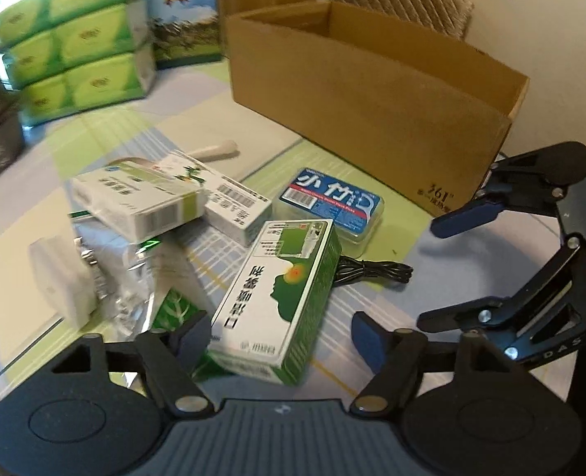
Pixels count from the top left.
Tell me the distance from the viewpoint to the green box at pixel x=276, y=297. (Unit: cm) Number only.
17.6
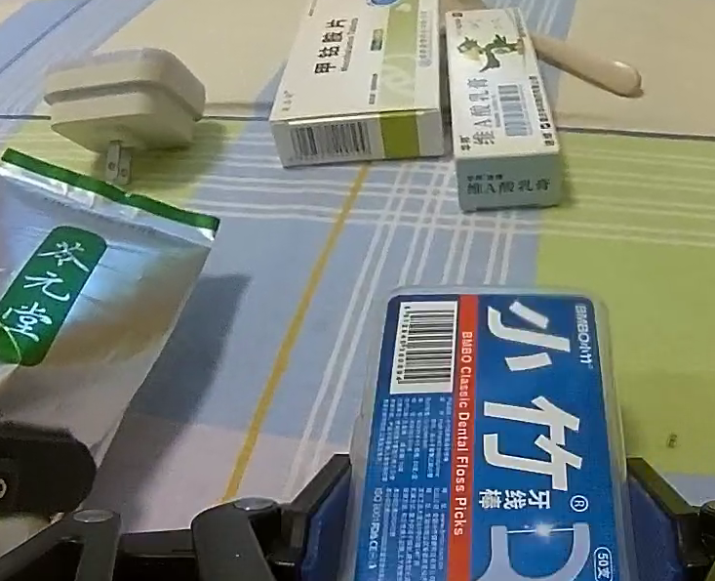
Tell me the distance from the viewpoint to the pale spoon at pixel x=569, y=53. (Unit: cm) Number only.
33.5
